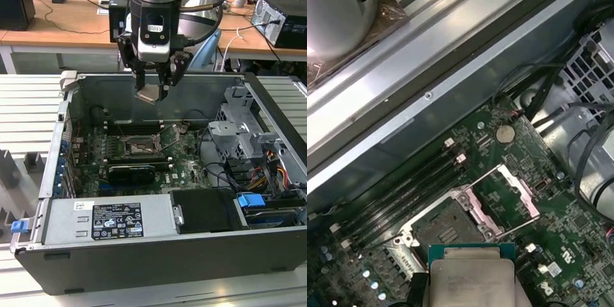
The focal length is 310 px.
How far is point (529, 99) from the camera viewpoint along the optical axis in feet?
1.154

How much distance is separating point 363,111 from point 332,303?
0.704ft

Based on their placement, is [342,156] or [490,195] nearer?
[342,156]

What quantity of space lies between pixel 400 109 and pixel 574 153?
0.230 m

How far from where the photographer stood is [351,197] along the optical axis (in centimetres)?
31.9

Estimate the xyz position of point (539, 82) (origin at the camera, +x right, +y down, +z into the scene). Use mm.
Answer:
(91, -81, 355)

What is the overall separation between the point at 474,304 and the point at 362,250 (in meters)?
0.202

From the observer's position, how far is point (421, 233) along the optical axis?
0.316m

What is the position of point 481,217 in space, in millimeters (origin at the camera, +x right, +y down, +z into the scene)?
(22, 66, 313)

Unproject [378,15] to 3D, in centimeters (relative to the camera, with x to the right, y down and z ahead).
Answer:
(-9.6, -16.2, 36.1)

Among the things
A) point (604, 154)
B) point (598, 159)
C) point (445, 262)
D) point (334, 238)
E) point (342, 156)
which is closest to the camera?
point (445, 262)

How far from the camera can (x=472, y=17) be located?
371 mm

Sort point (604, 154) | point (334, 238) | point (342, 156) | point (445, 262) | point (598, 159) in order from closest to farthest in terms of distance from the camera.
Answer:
point (445, 262) → point (342, 156) → point (604, 154) → point (334, 238) → point (598, 159)

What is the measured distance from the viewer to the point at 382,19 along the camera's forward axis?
1.182 ft

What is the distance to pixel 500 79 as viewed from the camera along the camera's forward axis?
11.56 inches

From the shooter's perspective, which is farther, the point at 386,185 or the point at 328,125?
the point at 328,125

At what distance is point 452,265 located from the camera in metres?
0.151

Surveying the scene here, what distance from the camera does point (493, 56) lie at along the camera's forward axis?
0.188m

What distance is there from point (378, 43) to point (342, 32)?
0.159 feet

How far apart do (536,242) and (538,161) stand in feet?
0.280

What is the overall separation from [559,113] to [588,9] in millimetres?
112

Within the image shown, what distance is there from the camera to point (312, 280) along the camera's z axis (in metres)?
0.311

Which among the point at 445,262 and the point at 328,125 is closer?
the point at 445,262
